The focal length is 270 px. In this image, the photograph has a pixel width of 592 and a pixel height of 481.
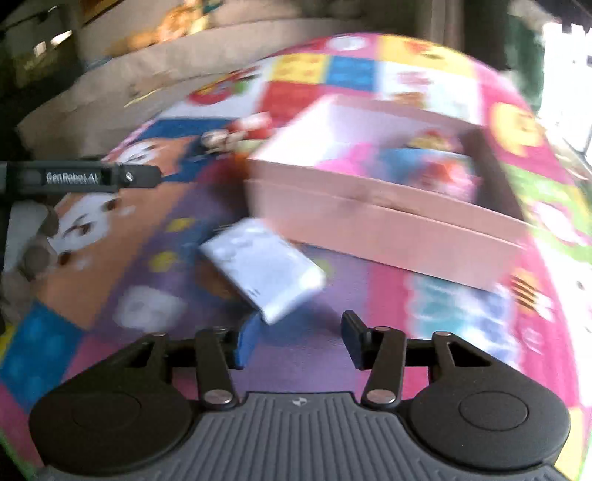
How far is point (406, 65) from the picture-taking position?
0.418 meters

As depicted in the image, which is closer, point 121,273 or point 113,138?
point 121,273

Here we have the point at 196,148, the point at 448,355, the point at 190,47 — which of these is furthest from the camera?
the point at 190,47

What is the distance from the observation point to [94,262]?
20.8 cm

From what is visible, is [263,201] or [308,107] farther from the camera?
[308,107]

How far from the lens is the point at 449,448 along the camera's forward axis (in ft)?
0.121

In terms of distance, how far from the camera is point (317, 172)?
169 millimetres

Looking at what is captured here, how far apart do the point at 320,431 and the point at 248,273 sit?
13.5cm

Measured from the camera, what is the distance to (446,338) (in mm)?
83

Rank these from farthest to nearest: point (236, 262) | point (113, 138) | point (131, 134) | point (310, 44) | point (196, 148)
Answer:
1. point (113, 138)
2. point (310, 44)
3. point (131, 134)
4. point (196, 148)
5. point (236, 262)

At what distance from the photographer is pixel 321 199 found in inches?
7.08

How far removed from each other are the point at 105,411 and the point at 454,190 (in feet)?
0.744

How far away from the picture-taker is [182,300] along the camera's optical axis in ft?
0.601

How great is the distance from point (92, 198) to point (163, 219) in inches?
5.47

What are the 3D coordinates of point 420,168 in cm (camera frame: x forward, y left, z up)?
(19.4, -9.4, 6.3)

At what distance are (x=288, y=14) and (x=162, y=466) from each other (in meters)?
1.414

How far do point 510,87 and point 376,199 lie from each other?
0.569 metres

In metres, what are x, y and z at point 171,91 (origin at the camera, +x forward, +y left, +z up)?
(1.040, 0.602, 0.743)

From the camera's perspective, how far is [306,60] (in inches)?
17.43

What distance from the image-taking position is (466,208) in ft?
0.473

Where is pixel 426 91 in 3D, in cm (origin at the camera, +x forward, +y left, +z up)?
(40.1, -22.9, 28.4)

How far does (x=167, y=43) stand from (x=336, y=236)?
5.502 feet
